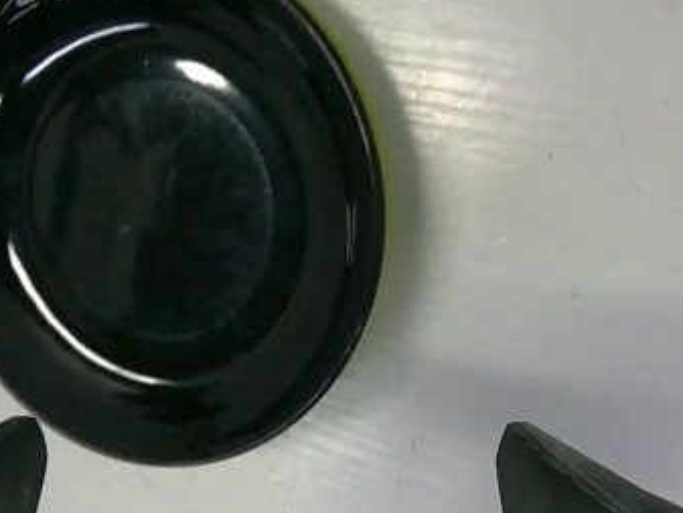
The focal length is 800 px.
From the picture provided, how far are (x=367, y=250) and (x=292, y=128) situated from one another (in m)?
0.039

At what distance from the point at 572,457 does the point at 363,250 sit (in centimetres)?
10.1

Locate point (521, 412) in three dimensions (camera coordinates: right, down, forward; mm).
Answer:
(51, 44, 224)

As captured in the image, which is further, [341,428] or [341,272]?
[341,428]

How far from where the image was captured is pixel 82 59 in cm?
23.5

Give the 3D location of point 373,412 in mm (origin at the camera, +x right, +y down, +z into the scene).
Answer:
(10, 47, 237)

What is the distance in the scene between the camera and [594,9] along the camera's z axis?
206 millimetres

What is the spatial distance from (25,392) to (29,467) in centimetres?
12.1

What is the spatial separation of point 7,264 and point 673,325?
198 millimetres

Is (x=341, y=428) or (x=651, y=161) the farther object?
(x=341, y=428)

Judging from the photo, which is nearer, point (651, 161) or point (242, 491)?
point (651, 161)

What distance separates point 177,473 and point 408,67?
149 millimetres

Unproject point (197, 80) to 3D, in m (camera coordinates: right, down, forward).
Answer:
(-0.041, -0.049, 0.227)

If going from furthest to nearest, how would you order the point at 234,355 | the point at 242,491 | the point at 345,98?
the point at 242,491, the point at 234,355, the point at 345,98

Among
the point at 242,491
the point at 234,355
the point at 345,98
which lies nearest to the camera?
the point at 345,98

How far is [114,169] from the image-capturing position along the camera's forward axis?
240 mm

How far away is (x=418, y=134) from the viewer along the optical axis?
0.223 m

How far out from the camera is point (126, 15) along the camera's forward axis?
0.225 m

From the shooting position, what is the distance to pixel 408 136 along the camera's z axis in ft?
0.735

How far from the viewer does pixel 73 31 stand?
0.758ft

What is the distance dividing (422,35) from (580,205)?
2.42 inches

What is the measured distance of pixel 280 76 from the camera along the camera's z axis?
21.5 centimetres

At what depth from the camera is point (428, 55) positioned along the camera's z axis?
22.0 cm
